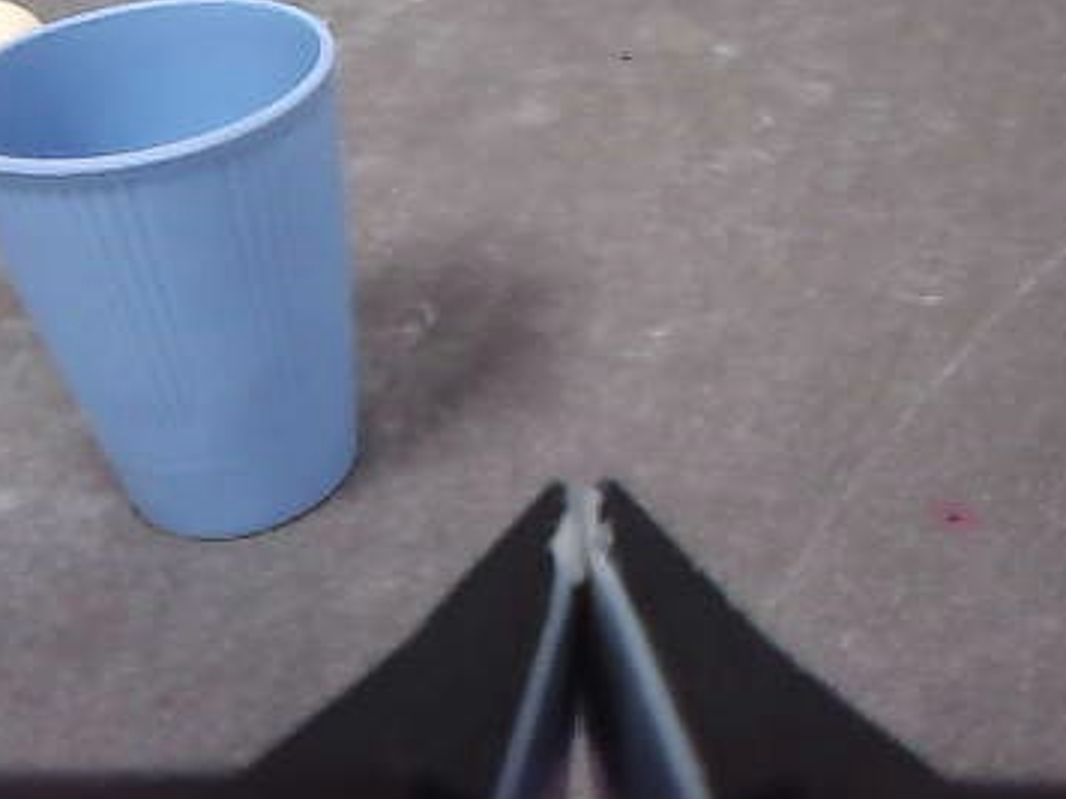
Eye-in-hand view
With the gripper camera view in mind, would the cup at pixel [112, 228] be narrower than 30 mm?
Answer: no
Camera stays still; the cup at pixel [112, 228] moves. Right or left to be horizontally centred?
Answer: right
